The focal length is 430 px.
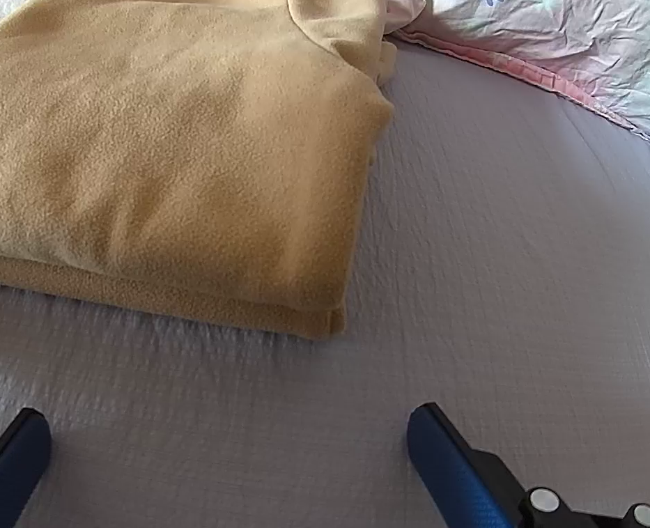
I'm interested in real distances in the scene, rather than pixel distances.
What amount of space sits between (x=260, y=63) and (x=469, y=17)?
22.5cm

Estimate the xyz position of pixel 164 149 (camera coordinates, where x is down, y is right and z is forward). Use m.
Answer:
(-0.034, -0.045, 0.115)

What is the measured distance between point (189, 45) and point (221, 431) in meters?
0.143

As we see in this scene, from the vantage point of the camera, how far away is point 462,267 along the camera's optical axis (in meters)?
0.161

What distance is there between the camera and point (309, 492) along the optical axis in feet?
0.320

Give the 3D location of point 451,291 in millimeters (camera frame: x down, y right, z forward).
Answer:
(9, 47, 152)

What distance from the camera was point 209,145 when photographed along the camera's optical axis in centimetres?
11.8

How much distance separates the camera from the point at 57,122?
114mm

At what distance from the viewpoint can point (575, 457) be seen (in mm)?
119

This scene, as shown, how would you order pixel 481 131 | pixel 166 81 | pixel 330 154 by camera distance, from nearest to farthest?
pixel 330 154, pixel 166 81, pixel 481 131

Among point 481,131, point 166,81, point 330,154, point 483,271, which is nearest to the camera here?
point 330,154

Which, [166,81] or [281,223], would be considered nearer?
[281,223]

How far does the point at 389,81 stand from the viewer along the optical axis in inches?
9.94

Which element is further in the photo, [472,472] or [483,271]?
[483,271]

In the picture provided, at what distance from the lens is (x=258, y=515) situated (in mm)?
91

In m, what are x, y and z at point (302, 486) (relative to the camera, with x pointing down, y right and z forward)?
(0.056, -0.004, 0.098)

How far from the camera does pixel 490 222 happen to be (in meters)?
0.182

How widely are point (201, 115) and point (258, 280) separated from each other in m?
0.059

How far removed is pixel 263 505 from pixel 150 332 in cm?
6.0

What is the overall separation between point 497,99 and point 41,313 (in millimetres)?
296

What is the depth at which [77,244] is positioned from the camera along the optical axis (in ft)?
0.324

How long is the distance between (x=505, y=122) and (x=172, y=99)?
0.212 meters

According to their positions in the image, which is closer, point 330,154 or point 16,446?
point 16,446
